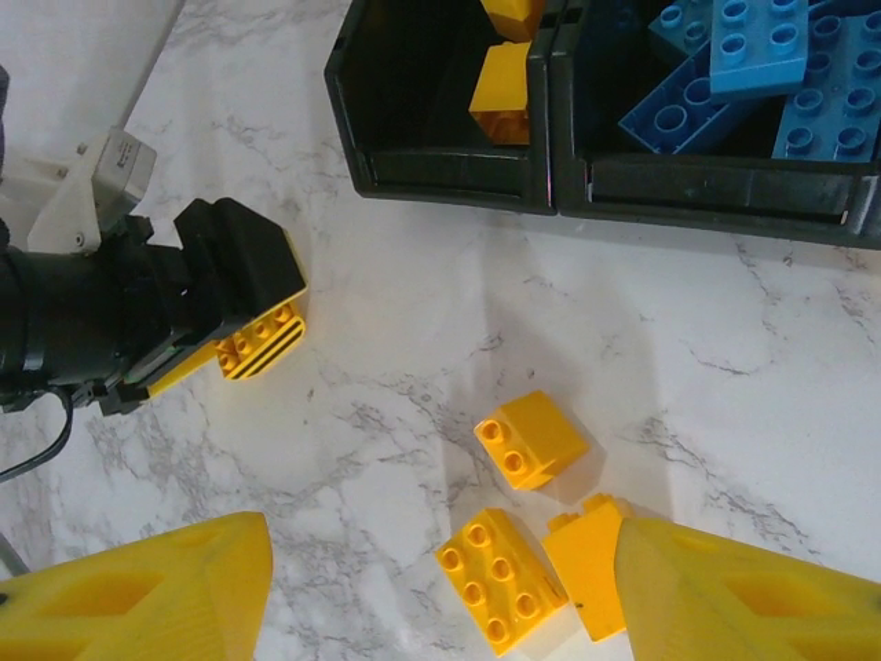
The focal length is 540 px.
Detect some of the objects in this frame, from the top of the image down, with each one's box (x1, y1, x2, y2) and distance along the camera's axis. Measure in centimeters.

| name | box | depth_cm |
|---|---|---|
| blue toy brick | [710, 0, 808, 102] | 19.9 |
| black plastic bin | [325, 0, 566, 213] | 30.0 |
| blue toy brick | [650, 0, 713, 66] | 24.2 |
| black plastic bin | [551, 0, 881, 249] | 22.4 |
| blue toy brick | [774, 11, 881, 162] | 20.2 |
| blue toy brick | [619, 43, 760, 154] | 23.2 |

